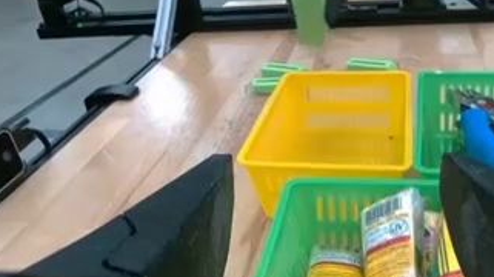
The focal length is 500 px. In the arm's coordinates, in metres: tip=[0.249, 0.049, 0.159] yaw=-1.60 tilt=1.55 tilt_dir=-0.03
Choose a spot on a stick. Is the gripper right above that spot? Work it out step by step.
Stick: at (310, 3)
Where the gripper would land: below the image
Error right in the image ≈ 0.005 m
Error up in the image ≈ 0.243 m
Image right, in the arm's axes = (cos(yaw), sin(yaw)) = (cos(-1.60), sin(-1.60)) = (-0.029, -1.000)
Image up, in the arm's axes = (-sin(yaw), cos(yaw)) = (1.000, -0.029)
Move = error right × image right + error up × image up = 0.005 × (-0.029, -1.000) + 0.243 × (1.000, -0.029) = (0.243, -0.012) m
Goal = tip + move = (0.249, 0.049) + (0.243, -0.012) = (0.492, 0.037) m
Distance to move = √(0.243² + (-0.012)²) = 0.243 m
Lined up (within 0.02 m)? 0.243 ≥ 0.02, so no
